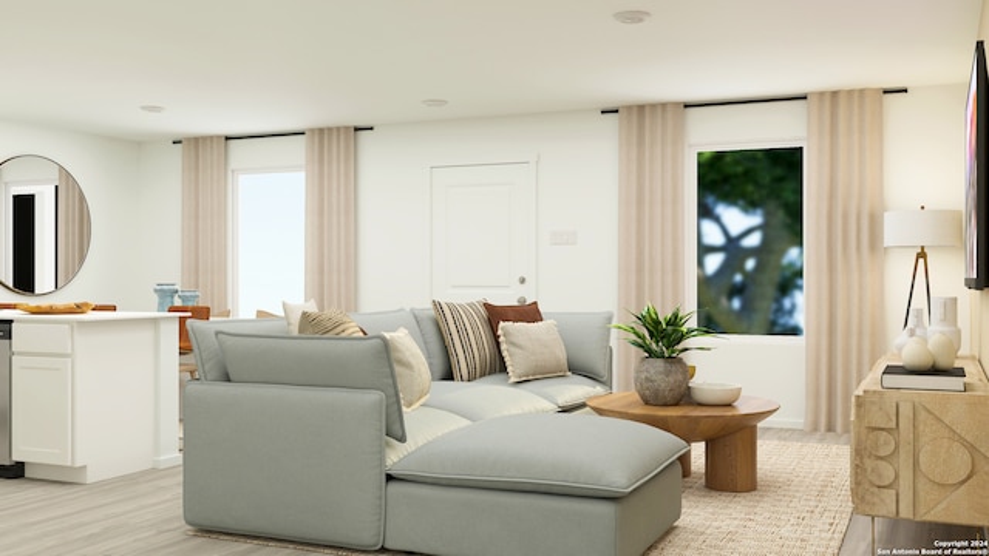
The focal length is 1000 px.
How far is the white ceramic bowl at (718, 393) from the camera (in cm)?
462.9
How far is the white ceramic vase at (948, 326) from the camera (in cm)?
513.7
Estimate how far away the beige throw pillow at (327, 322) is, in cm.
440.2
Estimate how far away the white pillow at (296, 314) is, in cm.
477.0
